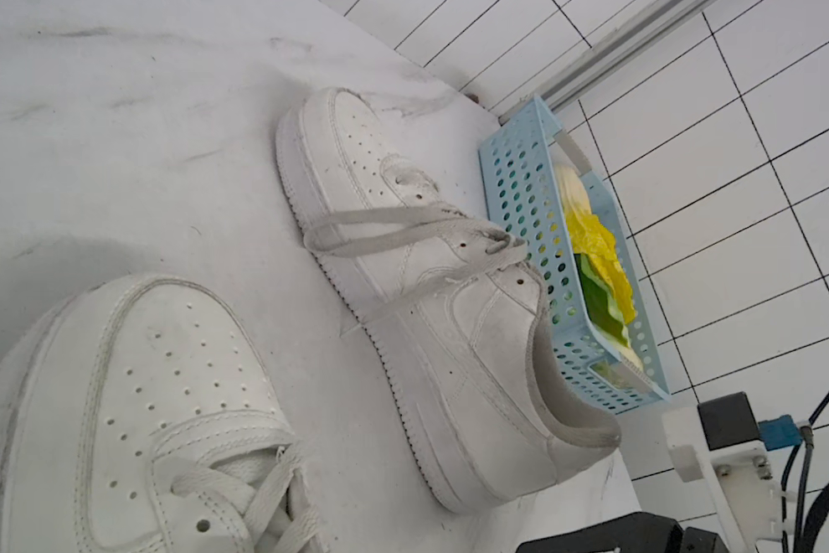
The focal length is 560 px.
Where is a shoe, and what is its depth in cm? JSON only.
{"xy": [432, 275], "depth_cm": 31.6}
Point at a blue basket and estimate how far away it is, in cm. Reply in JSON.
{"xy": [516, 152], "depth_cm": 57.0}
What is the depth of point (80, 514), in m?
0.16
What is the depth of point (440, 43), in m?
0.58
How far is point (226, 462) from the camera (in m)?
0.18
